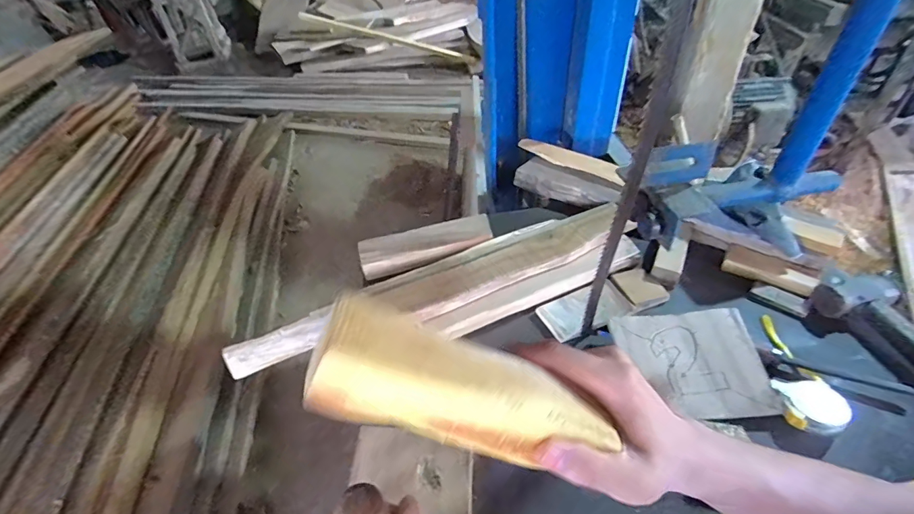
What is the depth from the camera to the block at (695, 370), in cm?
58.4
